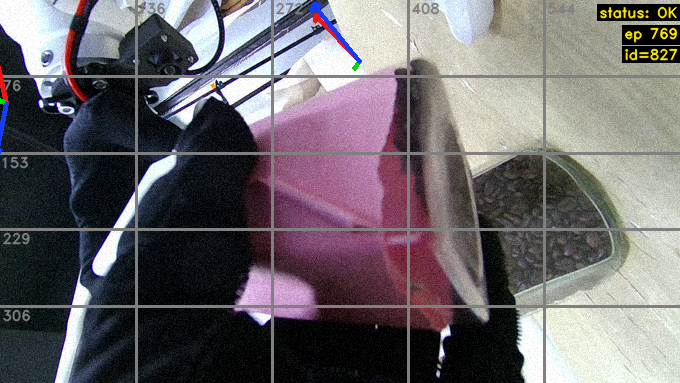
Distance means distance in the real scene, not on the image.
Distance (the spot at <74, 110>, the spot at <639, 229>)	37.6 cm
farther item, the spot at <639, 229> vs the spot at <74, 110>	the spot at <74, 110>
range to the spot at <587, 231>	18.3 cm
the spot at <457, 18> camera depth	19.7 cm
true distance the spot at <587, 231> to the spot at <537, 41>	12.3 cm
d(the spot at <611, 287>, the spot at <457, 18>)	24.0 cm
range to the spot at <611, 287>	22.7 cm
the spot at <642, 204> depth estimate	16.0 cm
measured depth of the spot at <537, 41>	17.9 cm
